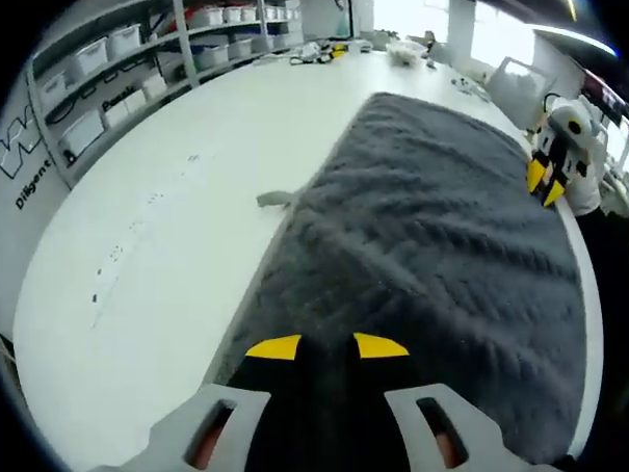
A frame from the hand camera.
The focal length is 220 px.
Straight-line distance, pixel (336, 199) to pixel (414, 299) in centimetres?
10.6 centimetres.
Straight-line distance, pixel (382, 73) to pixel (472, 204) in centimetres?
63.4 centimetres.
Straight-line distance, pixel (254, 137) to pixel (241, 219) in centimetres?
15.9 centimetres.
From the camera's viewpoint, is pixel (254, 137) closer in than pixel (357, 329)? Reply YES or NO.
NO.
Compared to pixel (241, 219), how much farther from the lens is pixel (382, 73) in centimetres?
36.6 centimetres.
Pixel (472, 204) or pixel (414, 299): which one is nearer the camera?
Pixel (414, 299).
Guess how far pixel (336, 199) is from the lens. Answer in centimetres.
18.8 centimetres.
